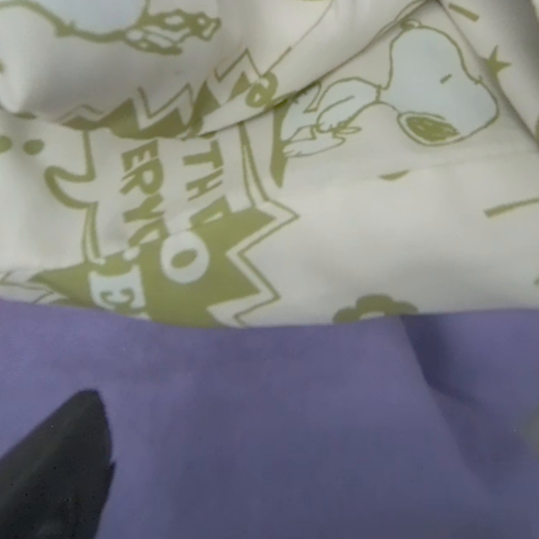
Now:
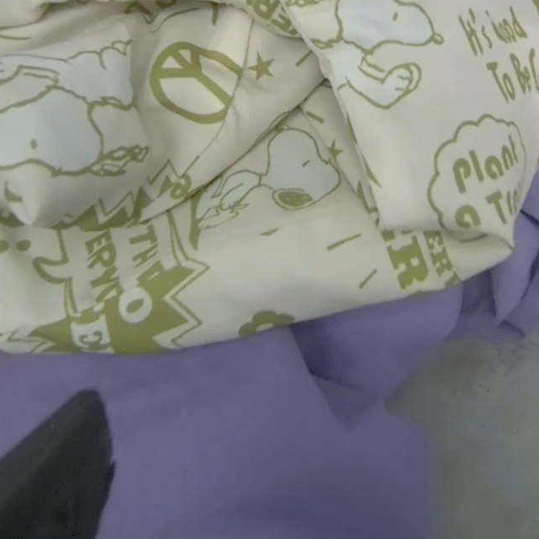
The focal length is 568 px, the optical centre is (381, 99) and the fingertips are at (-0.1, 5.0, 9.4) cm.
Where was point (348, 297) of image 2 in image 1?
[514, 294]
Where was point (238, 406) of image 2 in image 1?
[322, 422]
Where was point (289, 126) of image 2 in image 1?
[421, 23]
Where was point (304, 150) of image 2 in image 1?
[442, 60]
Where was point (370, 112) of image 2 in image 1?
out of view
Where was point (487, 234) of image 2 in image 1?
out of view
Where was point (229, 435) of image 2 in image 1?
[307, 465]
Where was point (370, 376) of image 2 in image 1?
[504, 395]
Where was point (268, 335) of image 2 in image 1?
[371, 324]
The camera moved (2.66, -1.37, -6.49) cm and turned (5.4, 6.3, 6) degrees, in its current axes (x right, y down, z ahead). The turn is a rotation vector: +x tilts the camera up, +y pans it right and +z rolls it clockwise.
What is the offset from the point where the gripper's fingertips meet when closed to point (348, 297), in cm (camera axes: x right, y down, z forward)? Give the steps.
In image 1: (514, 294)
Lens distortion: small
Corrected for the turn = (514, 294) rotated by (-5.4, -6.3, -6) degrees = (476, 339)
Parallax in x = 476 − 348 = 128 px
Pixels from centre = 476 − 381 = 95 px
Depth = (focal length × move right − pixels from centre × move ahead) ÷ parallax = (568 × 2.66 − 95 × (-6.49)) ÷ 128 = (1510.88 − (-616.55)) ÷ 128 = 2127.43 ÷ 128 = 16.6 cm
Right of the camera ≈ -1.0 cm
Down from the camera ≈ 5.4 cm
From the fingertips = (right, down, depth) − fingertips = (-1.0, 5.4, 16.6) − (-0.1, 5.0, 9.4) = (-0.9, 0.4, 7.2) cm
Between the fingers? no
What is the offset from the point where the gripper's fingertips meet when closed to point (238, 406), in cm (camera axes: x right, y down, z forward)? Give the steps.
In image 1: (322, 422)
Lens distortion: small
Corrected for the turn = (322, 422) rotated by (-5.4, -6.3, -6) degrees = (292, 511)
Parallax in y = 511 − 406 = 105 px
Pixels from centre = 511 − 99 = 412 px
Depth = (focal length × move down − pixels from centre × move ahead) ÷ parallax = (568 × (-1.37) − 412 × (-6.49)) ÷ 105 = (-778.16 − (-2673.88)) ÷ 105 = 1895.72 ÷ 105 = 18.1 cm
Right of the camera ≈ -4.5 cm
Down from the camera ≈ 9.2 cm
From the fingertips = (right, down, depth) − fingertips = (-4.5, 9.2, 18.1) − (-0.1, 5.0, 9.4) = (-4.4, 4.2, 8.7) cm
Between the fingers? no
